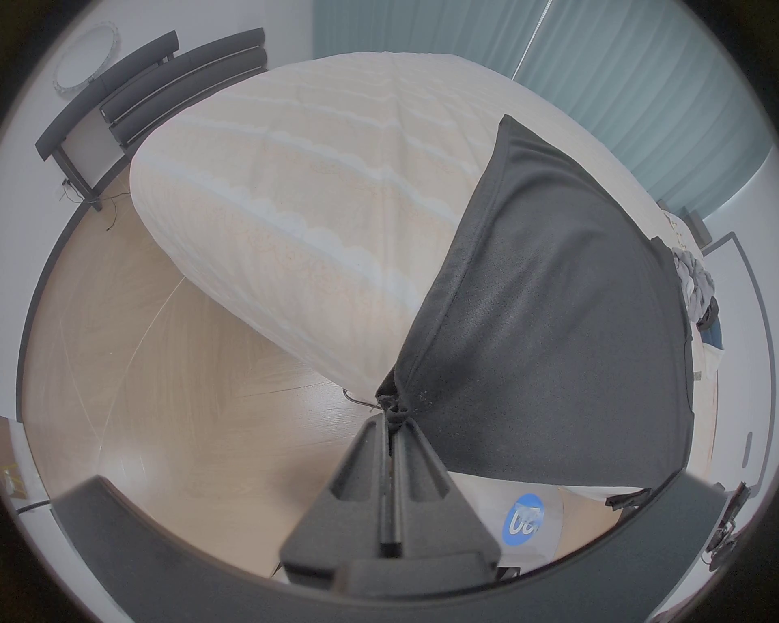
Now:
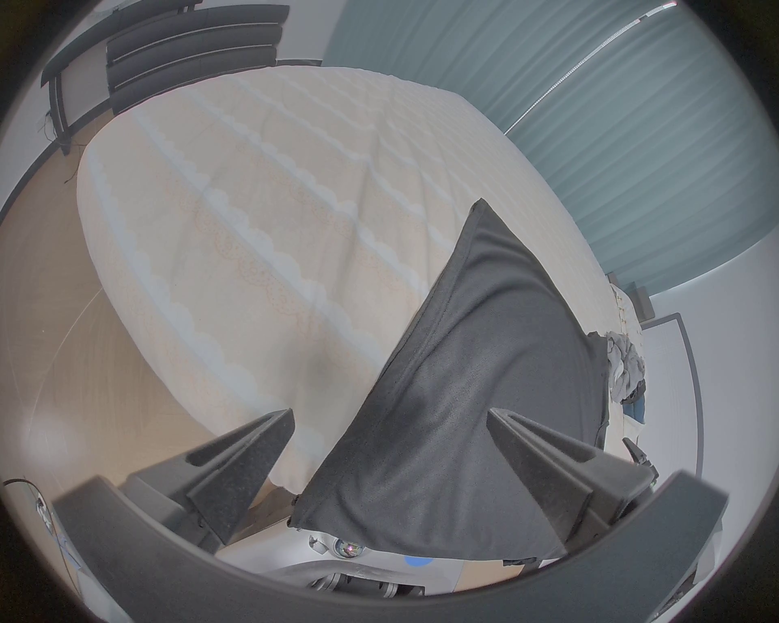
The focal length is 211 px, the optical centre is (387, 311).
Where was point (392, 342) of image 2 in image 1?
[459, 206]
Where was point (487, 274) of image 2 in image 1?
[529, 166]
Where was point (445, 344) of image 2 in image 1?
[509, 208]
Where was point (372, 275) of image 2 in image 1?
[425, 162]
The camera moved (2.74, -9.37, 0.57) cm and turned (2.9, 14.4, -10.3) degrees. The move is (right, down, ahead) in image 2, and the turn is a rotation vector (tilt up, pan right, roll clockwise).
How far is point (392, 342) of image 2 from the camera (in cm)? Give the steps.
Match in image 1: (459, 206)
Lens distortion: too large to triangulate
Depth ≈ 16.6 cm
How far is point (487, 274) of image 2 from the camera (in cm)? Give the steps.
Match in image 1: (529, 166)
Lens distortion: too large to triangulate
Depth ≈ 23.9 cm
